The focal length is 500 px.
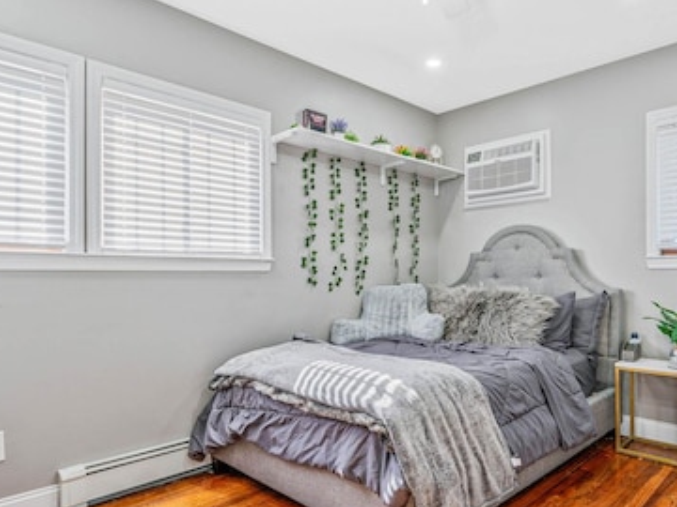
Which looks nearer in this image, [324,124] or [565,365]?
[565,365]

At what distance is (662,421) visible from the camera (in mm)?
2921

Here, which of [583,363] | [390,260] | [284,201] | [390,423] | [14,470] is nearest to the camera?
[390,423]

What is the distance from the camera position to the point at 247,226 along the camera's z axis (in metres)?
3.24

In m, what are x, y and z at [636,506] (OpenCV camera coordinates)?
(1.44, 1.22, 2.15)

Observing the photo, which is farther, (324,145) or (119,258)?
(324,145)

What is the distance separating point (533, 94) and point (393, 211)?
1408mm

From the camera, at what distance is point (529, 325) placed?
9.98 ft

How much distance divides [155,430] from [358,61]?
8.68ft

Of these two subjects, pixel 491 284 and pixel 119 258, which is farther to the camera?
pixel 491 284

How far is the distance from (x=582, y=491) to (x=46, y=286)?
2812 millimetres

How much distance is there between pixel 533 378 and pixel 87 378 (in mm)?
2236

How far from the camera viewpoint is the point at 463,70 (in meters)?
3.60

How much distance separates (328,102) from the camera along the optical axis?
12.1 feet

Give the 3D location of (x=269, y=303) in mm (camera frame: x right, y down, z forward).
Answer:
(-418, 330, 3298)

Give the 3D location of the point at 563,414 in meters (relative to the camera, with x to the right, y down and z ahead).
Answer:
(1.22, 0.87, 2.50)

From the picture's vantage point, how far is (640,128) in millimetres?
3158

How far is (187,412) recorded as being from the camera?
2.90 m

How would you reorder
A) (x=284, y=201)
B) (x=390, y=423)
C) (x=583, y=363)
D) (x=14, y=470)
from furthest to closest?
(x=284, y=201) → (x=583, y=363) → (x=14, y=470) → (x=390, y=423)

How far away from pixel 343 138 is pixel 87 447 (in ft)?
7.57

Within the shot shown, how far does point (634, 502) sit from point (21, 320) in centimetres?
301

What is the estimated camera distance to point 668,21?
276 centimetres

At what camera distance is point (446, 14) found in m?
2.46
